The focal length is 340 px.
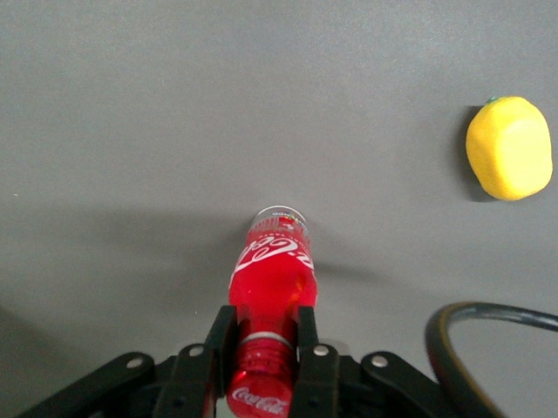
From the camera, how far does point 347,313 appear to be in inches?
12.45

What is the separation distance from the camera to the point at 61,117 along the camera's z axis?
0.27m

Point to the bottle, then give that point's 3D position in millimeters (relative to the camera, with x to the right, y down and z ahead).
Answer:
(272, 271), at (-5, 30, 162)

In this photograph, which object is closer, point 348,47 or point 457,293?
point 348,47

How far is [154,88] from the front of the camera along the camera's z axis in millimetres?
265

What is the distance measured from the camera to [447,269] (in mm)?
308

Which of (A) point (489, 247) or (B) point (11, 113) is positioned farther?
(A) point (489, 247)

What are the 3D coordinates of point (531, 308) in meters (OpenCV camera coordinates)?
(0.239, 0.095, 0.319)

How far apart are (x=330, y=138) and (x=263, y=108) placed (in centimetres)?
6.0

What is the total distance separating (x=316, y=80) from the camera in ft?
0.87

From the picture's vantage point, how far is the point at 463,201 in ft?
0.96

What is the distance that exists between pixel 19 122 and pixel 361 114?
277 millimetres

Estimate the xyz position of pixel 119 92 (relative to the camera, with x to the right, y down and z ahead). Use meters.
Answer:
(-0.130, -0.093, 0.265)

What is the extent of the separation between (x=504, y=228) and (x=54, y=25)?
1.332 feet

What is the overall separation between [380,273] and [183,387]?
0.821 ft

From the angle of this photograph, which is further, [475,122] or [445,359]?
[475,122]

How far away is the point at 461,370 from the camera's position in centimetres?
8.9

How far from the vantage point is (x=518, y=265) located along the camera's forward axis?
1.010 feet
